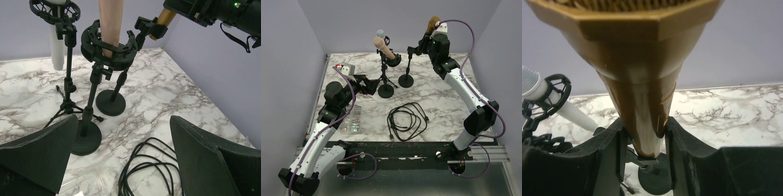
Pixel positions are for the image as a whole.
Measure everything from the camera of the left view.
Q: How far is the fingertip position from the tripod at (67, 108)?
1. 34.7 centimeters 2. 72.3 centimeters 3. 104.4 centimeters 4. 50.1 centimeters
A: 1.
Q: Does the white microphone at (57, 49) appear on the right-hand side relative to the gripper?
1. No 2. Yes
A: 1.
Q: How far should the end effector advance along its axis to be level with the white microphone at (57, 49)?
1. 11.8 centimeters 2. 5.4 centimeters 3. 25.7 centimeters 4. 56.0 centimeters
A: 3.
